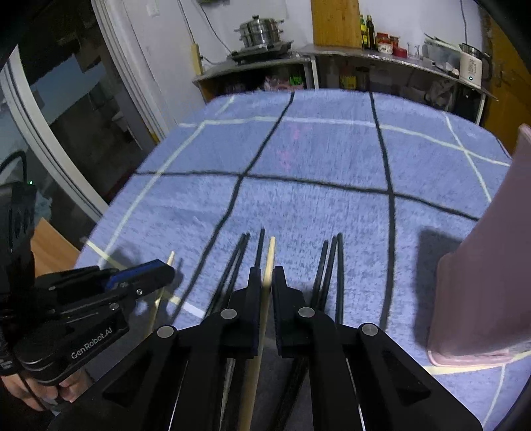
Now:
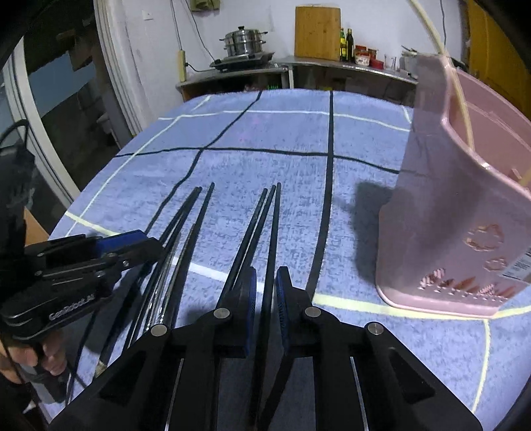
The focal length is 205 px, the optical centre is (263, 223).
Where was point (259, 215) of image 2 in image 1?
[323, 278]
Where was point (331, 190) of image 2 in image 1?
[394, 243]
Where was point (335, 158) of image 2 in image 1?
[396, 198]
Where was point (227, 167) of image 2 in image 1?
[276, 205]
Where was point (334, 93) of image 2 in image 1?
[374, 96]
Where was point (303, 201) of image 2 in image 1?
[367, 258]
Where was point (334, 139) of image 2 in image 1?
[390, 167]
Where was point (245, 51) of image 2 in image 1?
[262, 42]
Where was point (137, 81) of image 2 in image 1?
[150, 79]
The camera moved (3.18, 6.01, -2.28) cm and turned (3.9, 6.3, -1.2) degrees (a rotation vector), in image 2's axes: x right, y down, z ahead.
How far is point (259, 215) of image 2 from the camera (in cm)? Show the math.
In image 1: (323, 278)
Lens distortion: small
With the camera's turn undone = (323, 278) rotated by (-3.9, -6.3, 1.2) degrees = (299, 293)
Disparity in y = 293 - 215 = 78 px
Pixels from centre = 293 - 223 = 70 px
Depth = (focal length · move down - pixels from centre · move ahead) / disparity = (205 · 6.01 - 70 · (-2.28)) / 78 = (1232.05 - (-159.6)) / 78 = 1391.65 / 78 = 17.8 cm
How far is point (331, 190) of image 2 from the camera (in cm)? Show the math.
In image 1: (394, 243)
Lens distortion: too large to triangulate
Depth ≈ 18.1 cm
